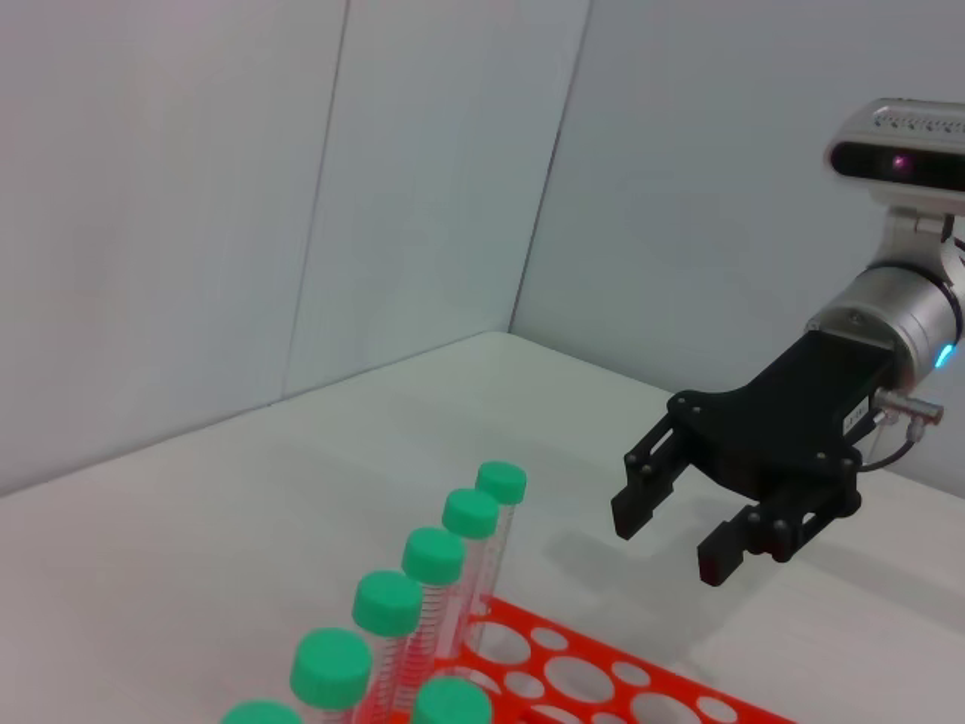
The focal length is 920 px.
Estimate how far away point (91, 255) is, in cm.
48.8
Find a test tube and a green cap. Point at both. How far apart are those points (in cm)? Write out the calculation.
Test tube: at (433, 557), depth: about 30.7 cm
Green cap: at (333, 656), depth: about 25.1 cm
Gap in the image plane: about 2.9 cm
Depth gap = 30.7 - 25.1 = 5.6 cm
Straight-line distance = sqrt(gap in the image plane^2 + depth gap^2) = sqrt(2.9^2 + 5.6^2) = 6.3 cm
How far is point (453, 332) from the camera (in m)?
0.898
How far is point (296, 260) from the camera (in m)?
0.641
